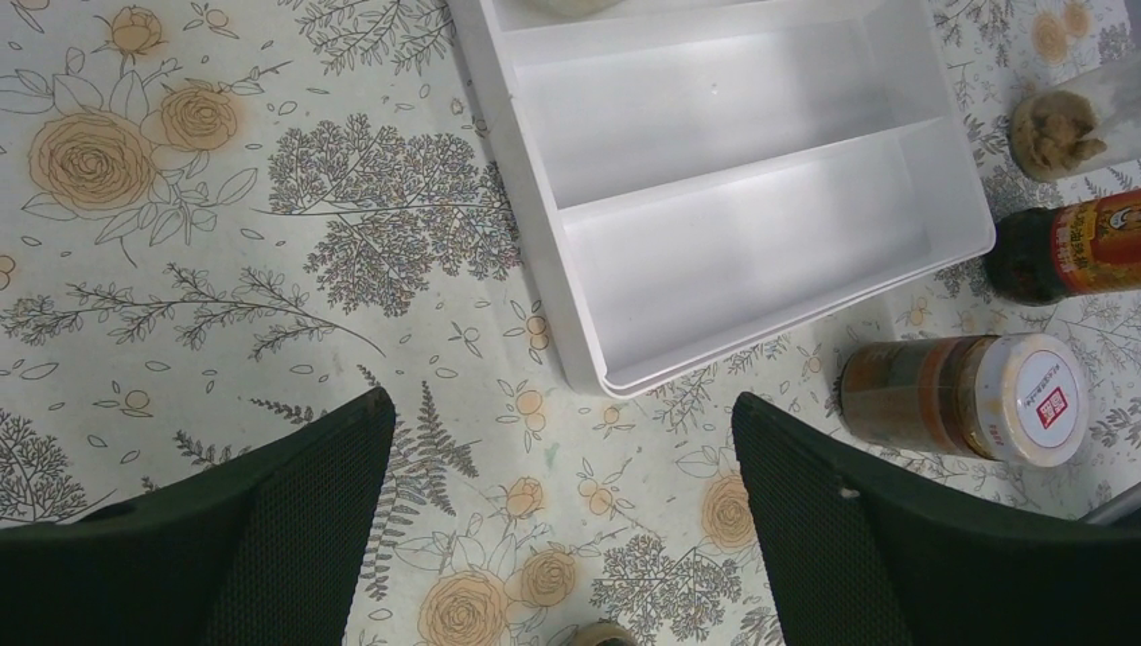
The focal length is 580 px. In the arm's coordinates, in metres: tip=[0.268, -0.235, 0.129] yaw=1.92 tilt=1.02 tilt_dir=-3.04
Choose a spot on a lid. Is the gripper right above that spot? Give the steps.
Lid: pixel (1032, 389)
Spot straight below the gripper: (470, 396)
Offset right in the picture ≈ 0.232 m
Offset up in the picture ≈ 0.003 m
Picture right, in the arm's axes = (cos(yaw), sin(yaw)) = (cos(1.92), sin(1.92)) = (-0.342, 0.940)
Picture up, in the arm's axes = (-sin(yaw), cos(yaw)) = (-0.940, -0.342)
Move = offset right × picture right + offset up × picture up = 0.232 × (-0.342, 0.940) + 0.003 × (-0.940, -0.342) = (-0.082, 0.217) m
Goal = tip + move = (0.268, -0.235) + (-0.082, 0.217) = (0.186, -0.018) m
Distance to move = √((-0.082)² + 0.217²) = 0.232 m
Lined up (within 0.02 m)? 0.232 ≥ 0.02, so no
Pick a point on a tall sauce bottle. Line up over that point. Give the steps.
Tall sauce bottle: pixel (1067, 249)
Spot straight below the gripper: (470, 396)
Offset right in the picture ≈ 0.349 m
Offset up in the picture ≈ 0.087 m
Picture right, in the arm's axes = (cos(yaw), sin(yaw)) = (cos(1.92), sin(1.92)) = (-0.342, 0.940)
Picture up, in the arm's axes = (-sin(yaw), cos(yaw)) = (-0.940, -0.342)
Move = offset right × picture right + offset up × picture up = 0.349 × (-0.342, 0.940) + 0.087 × (-0.940, -0.342) = (-0.201, 0.298) m
Goal = tip + move = (0.268, -0.235) + (-0.201, 0.298) = (0.067, 0.063) m
Distance to move = √((-0.201)² + 0.298²) = 0.359 m
Lined up before moving (within 0.02 m)? 0.359 ≥ 0.02, so no
